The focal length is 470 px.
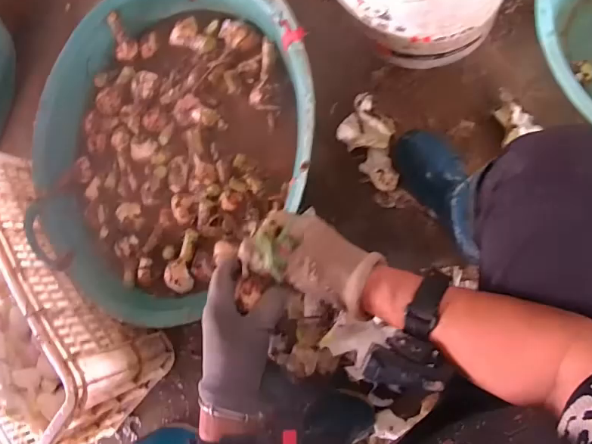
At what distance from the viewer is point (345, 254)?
15.94 inches

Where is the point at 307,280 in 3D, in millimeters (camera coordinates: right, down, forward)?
(9, 50, 403)

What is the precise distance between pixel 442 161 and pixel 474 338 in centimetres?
35.9

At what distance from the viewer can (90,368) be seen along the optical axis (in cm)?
63.2

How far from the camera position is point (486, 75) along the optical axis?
65.9 centimetres

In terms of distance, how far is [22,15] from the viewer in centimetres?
100.3

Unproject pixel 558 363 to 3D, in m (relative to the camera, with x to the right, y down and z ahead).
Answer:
(0.177, 0.107, 0.283)

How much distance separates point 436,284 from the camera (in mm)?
368

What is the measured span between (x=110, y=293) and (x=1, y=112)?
634 millimetres

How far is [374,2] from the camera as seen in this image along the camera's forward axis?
501mm

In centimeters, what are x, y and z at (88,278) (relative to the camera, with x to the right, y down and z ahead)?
(-36.0, 10.4, 74.3)

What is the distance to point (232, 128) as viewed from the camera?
69.3 cm

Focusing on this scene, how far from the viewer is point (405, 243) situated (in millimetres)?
730

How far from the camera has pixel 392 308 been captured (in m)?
0.38

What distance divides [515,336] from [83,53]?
2.567ft
